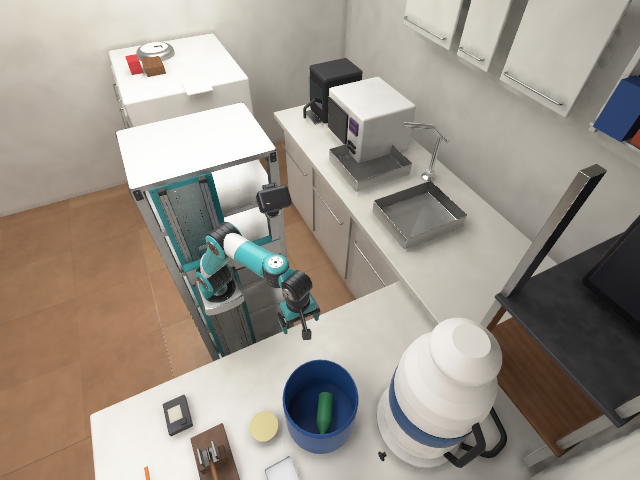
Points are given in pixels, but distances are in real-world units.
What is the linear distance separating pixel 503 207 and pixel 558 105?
0.976 m

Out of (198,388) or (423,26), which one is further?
(423,26)

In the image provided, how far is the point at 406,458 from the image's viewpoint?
1.419 metres

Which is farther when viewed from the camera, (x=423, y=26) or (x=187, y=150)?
(x=423, y=26)

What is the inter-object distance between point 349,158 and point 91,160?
250.9 cm

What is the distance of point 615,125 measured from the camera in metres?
1.631

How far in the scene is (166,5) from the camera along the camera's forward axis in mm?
2955

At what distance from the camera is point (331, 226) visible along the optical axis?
9.202 feet

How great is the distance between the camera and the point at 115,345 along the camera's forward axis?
265.3 cm

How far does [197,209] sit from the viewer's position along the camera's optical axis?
142.2 centimetres

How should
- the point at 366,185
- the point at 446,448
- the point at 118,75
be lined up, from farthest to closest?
the point at 118,75 > the point at 366,185 > the point at 446,448

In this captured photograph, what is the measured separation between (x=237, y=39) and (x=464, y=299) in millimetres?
2953

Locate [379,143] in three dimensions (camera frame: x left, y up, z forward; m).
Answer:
(-0.400, 0.648, 2.526)

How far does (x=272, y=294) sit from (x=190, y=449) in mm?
896

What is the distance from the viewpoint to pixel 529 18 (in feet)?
5.886

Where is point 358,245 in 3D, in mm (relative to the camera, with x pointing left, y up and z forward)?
(-251, -36, 2456)

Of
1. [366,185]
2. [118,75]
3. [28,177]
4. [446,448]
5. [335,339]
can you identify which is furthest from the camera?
[28,177]

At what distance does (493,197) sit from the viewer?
8.956 feet

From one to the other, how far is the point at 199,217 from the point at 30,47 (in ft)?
8.166

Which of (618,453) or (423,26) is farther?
(423,26)

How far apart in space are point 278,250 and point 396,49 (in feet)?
7.703

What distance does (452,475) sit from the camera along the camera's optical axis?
4.620 feet

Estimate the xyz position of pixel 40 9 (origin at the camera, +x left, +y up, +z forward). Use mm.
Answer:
(1964, 1619, 2642)
